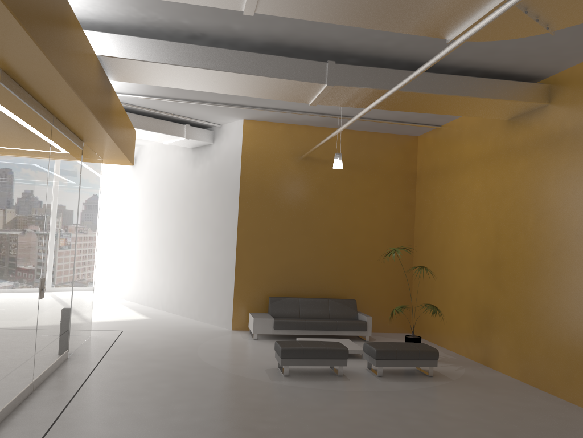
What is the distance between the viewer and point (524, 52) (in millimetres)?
6519

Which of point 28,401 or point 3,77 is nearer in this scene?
point 3,77

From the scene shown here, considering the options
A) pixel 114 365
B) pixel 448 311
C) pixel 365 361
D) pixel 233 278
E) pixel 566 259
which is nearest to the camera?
pixel 566 259

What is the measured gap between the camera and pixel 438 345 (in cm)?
1015

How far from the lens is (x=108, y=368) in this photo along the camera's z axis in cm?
712

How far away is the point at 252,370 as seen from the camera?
291 inches

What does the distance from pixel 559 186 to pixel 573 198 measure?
1.08 ft

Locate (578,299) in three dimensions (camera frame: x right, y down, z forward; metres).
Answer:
(3.73, 1.05, 6.56)

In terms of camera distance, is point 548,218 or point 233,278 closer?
point 548,218

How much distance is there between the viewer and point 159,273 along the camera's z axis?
13278mm

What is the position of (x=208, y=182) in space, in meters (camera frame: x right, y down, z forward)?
(-1.95, -0.86, 11.78)

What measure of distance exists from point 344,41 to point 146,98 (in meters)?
4.69

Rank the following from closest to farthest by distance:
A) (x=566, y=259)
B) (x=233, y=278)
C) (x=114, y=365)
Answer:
(x=566, y=259) < (x=114, y=365) < (x=233, y=278)

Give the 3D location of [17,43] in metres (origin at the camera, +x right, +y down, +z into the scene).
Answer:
(-2.07, -1.32, 3.81)

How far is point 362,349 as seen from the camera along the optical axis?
8627 mm

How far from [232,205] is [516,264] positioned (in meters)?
5.79

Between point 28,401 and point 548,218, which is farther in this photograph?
point 548,218

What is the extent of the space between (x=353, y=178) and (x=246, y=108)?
2989 mm

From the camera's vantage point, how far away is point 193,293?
1191 centimetres

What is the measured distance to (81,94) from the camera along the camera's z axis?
17.5 feet

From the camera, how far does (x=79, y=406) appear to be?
5.51 metres

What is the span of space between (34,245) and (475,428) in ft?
17.3

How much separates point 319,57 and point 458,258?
15.7 feet
